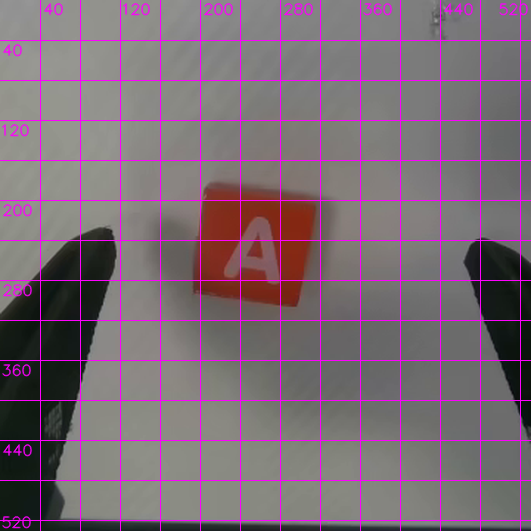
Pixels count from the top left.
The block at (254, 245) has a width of 0.03 m.
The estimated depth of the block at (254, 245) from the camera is 0.13 m.
